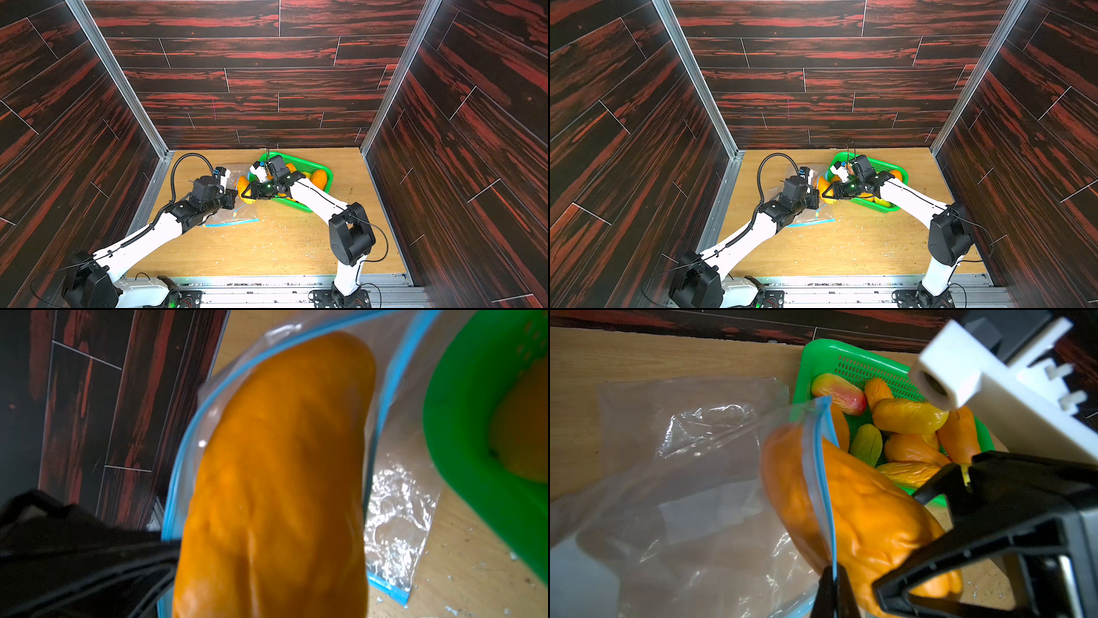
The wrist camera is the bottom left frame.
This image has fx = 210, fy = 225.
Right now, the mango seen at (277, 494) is 2.3 in from the gripper tips.
